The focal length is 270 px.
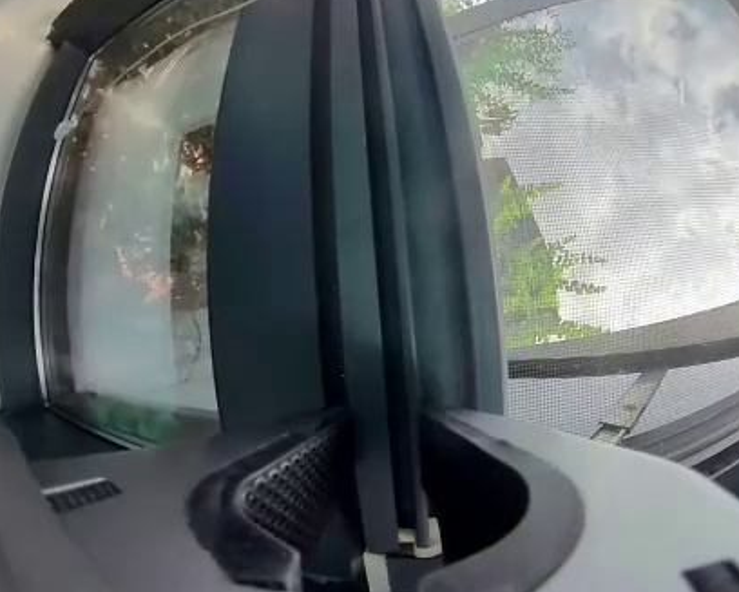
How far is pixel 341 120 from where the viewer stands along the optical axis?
99mm

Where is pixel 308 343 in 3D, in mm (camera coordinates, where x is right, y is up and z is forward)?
(-27, -21, 123)

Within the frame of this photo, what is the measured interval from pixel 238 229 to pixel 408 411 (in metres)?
0.111

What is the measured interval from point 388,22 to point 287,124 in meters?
0.076

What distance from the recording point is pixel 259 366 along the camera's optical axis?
0.123m

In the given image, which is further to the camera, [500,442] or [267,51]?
[267,51]

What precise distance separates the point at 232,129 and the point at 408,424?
0.167m

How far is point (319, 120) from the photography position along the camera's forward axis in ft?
0.401

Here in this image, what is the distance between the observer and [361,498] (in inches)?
3.89

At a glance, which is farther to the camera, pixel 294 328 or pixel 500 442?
pixel 294 328

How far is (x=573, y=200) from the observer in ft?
1.139

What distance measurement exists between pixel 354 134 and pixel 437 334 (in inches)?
3.31

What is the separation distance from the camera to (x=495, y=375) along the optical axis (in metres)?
0.096

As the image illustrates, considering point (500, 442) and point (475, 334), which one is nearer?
point (500, 442)

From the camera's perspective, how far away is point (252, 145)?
12.3cm

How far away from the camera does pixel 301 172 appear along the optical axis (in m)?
0.120

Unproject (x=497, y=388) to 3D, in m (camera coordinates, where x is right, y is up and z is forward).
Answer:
(0.048, -0.035, 0.096)

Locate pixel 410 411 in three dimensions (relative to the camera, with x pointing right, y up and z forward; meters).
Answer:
(0.015, -0.044, 0.099)

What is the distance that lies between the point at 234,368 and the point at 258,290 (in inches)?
1.73

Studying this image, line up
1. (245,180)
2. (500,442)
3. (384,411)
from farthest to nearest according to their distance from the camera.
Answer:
1. (245,180)
2. (384,411)
3. (500,442)

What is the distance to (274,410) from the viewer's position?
0.381 ft

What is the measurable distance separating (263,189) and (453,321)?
103mm

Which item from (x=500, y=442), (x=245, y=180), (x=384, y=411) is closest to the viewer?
(x=500, y=442)
